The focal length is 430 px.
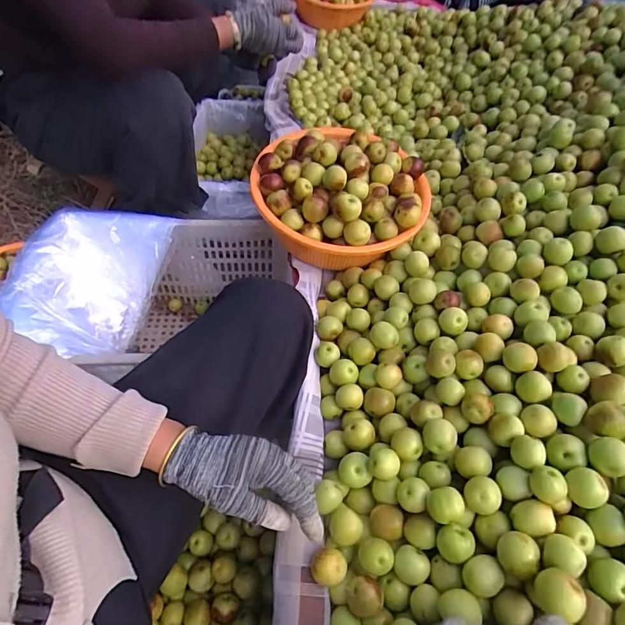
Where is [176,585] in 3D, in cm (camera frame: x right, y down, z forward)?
(-16.9, 34.1, 54.3)

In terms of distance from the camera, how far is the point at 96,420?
37.7 centimetres

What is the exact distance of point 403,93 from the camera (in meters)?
1.006

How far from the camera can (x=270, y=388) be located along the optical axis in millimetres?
520

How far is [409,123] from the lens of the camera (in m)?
0.965

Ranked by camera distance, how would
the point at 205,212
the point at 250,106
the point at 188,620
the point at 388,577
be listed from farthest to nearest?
the point at 250,106
the point at 205,212
the point at 188,620
the point at 388,577

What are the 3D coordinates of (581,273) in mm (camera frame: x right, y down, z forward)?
(337, -48, 544)

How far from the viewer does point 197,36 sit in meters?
0.814

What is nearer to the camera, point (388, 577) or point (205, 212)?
point (388, 577)

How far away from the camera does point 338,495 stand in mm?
440

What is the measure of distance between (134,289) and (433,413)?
0.684 m

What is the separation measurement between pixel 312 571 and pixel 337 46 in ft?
4.259

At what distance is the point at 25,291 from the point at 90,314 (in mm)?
152

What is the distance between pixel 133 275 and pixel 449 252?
2.090 feet

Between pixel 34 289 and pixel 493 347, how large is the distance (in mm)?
747

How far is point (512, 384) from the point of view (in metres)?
0.471

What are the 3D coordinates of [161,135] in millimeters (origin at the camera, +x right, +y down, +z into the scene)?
(-286, -335, 822)

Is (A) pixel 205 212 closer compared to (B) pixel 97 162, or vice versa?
(B) pixel 97 162

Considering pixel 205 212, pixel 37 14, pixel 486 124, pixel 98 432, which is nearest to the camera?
pixel 98 432

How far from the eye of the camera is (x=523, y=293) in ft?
1.720

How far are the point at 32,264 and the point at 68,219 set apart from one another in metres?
0.130

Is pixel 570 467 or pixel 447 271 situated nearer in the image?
pixel 570 467

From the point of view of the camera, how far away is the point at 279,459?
0.390 metres
